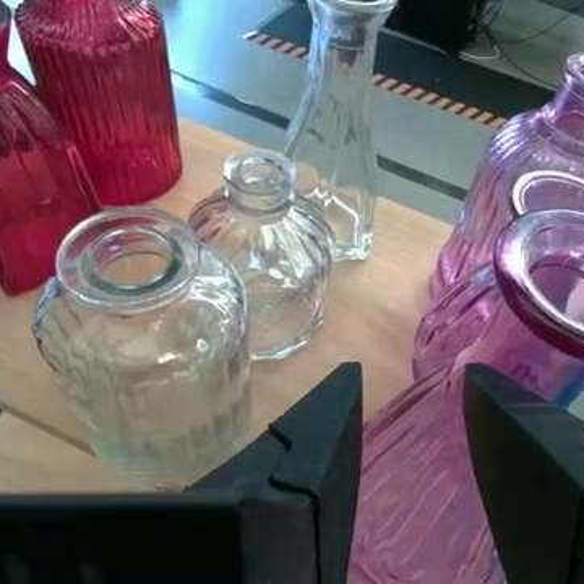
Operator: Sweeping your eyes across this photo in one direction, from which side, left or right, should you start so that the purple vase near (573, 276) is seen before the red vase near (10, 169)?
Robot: right
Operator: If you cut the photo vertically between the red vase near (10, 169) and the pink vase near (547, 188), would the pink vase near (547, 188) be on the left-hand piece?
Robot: no
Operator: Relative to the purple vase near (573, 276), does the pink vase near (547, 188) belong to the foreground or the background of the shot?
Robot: the background
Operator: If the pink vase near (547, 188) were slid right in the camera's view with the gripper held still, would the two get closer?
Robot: no
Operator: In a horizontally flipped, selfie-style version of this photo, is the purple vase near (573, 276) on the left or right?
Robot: left
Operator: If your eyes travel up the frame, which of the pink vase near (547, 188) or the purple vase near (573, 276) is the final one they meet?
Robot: the pink vase
